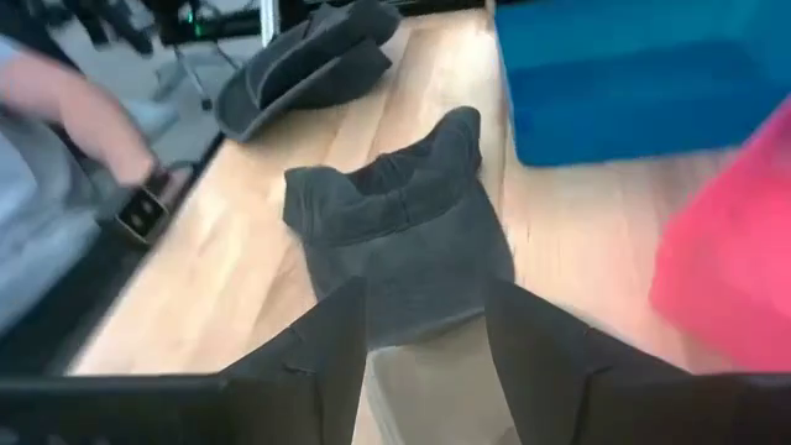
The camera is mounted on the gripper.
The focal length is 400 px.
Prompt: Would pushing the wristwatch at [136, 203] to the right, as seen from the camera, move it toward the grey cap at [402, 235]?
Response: yes

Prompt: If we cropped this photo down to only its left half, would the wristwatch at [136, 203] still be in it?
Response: yes

